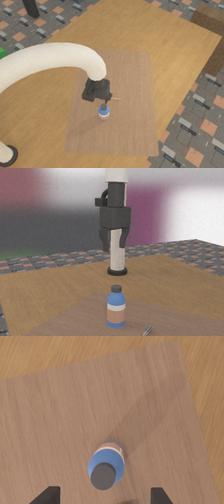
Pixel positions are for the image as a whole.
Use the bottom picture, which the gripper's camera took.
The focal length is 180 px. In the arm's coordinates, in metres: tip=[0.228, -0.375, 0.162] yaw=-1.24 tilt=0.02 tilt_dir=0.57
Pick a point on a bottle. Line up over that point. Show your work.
Bottle: at (106, 466)
Going straight down, the gripper lands at: (117, 442)
Offset right in the image ≈ -0.010 m
Offset up in the image ≈ -0.009 m
Image right, in the arm's axes = (cos(yaw), sin(yaw)) = (cos(-1.24), sin(-1.24)) = (0.325, -0.946)
Image up, in the arm's axes = (-sin(yaw), cos(yaw)) = (0.946, 0.325)
Move = offset right × image right + offset up × image up = -0.010 × (0.325, -0.946) + (-0.009) × (0.946, 0.325) = (-0.012, 0.007) m
New position = tip + move = (0.228, -0.375) + (-0.012, 0.007) = (0.216, -0.368) m
Length of the move = √((-0.012)² + 0.007²) = 0.014 m
Lined up to begin with (within 0.02 m)? 0.014 < 0.02, so yes
